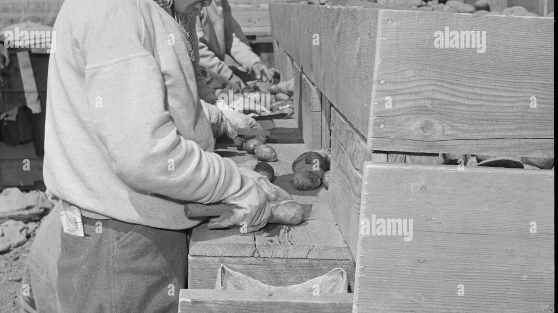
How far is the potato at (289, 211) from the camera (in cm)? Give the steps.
Endpoints: (271, 213), (304, 213)
True span ≈ 11.2 cm
Span in the image = 304 - 271 = 33 px
Focal length ≈ 640 px
Depth = focal length · true span / span in the image = 640 · 11.2 / 33 = 217.2 cm
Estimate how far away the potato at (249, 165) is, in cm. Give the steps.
Endpoints: (238, 166), (258, 162)
True span ≈ 8.7 cm
Span in the image = √((258 - 238)² + (166 - 162)²) = 20 px
Depth = focal length · true span / span in the image = 640 · 8.7 / 20 = 278.4 cm
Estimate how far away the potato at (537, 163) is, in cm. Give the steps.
Endpoints: (521, 161), (554, 162)
True span ≈ 9.5 cm
Span in the image = √((554 - 521)² + (162 - 161)²) = 33 px
Depth = focal length · true span / span in the image = 640 · 9.5 / 33 = 184.2 cm
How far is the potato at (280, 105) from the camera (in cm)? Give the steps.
Endpoints: (271, 105), (292, 105)
True span ≈ 16.1 cm
Span in the image = 292 - 271 = 21 px
Depth = focal length · true span / span in the image = 640 · 16.1 / 21 = 490.7 cm
